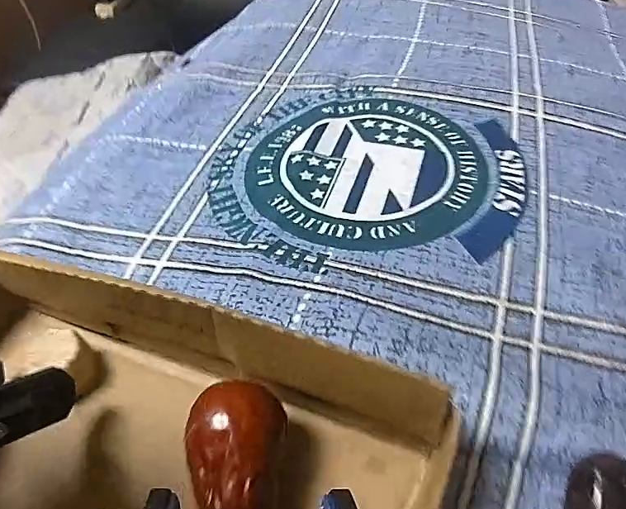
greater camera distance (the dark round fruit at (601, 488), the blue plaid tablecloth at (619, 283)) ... the blue plaid tablecloth
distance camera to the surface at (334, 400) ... 14.4 cm
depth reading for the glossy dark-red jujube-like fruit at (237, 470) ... 12.2 cm
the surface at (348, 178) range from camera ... 23.5 cm
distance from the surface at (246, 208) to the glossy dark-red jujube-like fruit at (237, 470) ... 13.2 cm
